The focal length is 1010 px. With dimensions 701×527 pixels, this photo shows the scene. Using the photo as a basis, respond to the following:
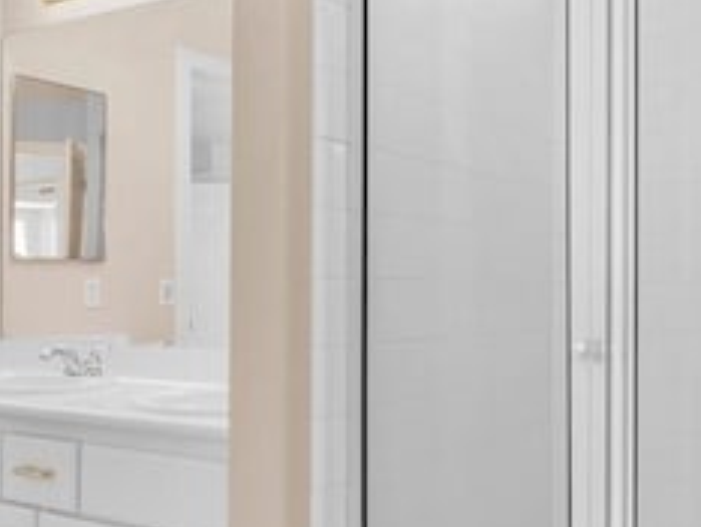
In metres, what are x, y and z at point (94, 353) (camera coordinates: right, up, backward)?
(-0.79, -0.29, -3.24)

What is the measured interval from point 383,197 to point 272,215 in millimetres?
199

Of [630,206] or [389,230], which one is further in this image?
[389,230]

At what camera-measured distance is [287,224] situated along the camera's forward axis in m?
1.64

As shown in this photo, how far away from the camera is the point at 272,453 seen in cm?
165

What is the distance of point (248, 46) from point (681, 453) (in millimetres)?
934

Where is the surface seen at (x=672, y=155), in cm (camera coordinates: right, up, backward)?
(46, 15, -142)

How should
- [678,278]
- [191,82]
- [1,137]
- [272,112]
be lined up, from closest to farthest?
[678,278] < [272,112] < [191,82] < [1,137]

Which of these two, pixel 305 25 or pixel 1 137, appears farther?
pixel 1 137

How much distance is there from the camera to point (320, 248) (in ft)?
5.57

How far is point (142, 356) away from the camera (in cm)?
310

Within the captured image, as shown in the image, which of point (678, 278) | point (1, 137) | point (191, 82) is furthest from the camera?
point (1, 137)

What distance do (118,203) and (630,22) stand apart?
2.05 meters

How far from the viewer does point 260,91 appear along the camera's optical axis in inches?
66.0

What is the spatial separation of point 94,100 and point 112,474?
139 cm

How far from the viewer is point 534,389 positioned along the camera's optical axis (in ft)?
5.09

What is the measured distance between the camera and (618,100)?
1.46 metres

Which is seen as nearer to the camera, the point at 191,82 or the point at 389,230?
the point at 389,230

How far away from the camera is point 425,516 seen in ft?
5.46

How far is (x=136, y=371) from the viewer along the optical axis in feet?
10.2

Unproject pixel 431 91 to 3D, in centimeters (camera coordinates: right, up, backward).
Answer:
(14, 28, -168)

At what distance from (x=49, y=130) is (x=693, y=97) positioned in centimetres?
251

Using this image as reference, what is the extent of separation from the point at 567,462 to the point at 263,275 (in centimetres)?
57
